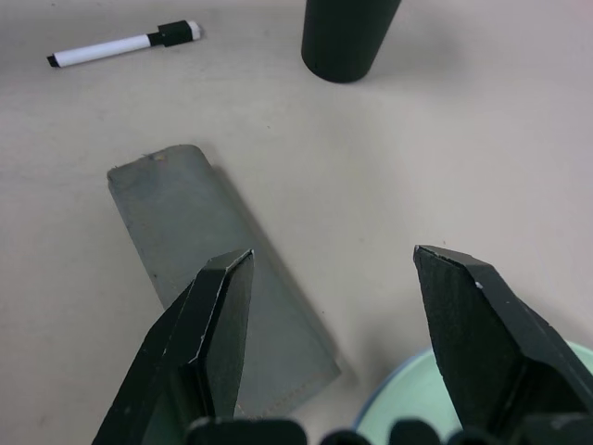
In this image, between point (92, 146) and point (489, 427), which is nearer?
point (489, 427)

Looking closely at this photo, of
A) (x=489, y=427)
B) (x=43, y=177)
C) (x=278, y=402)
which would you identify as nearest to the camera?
(x=489, y=427)

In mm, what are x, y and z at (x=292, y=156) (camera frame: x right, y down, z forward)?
(0, -44, 241)

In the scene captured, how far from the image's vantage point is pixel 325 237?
216 millimetres

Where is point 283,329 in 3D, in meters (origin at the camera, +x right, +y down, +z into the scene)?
(-0.004, 0.052, 0.178)

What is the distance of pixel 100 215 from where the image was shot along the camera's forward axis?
0.685ft

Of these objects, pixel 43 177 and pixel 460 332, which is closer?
pixel 460 332

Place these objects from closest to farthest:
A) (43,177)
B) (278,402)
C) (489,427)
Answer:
(489,427) < (278,402) < (43,177)

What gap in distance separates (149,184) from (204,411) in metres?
0.161

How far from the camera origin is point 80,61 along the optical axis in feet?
0.797

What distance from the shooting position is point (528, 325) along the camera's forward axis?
0.209 feet

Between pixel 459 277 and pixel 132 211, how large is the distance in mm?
169

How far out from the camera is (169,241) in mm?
189

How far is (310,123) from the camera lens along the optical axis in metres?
0.254

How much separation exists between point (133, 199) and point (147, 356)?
0.152 meters

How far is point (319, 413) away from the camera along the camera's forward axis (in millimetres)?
170

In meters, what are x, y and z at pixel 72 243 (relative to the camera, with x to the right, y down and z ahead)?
(-0.121, 0.011, 0.199)

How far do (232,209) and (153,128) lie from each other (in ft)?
0.275

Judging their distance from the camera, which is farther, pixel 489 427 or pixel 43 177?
pixel 43 177

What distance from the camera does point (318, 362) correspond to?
6.80 inches

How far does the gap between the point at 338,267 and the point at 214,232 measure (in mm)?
72

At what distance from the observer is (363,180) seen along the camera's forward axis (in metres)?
0.237

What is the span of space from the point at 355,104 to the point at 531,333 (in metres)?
0.230
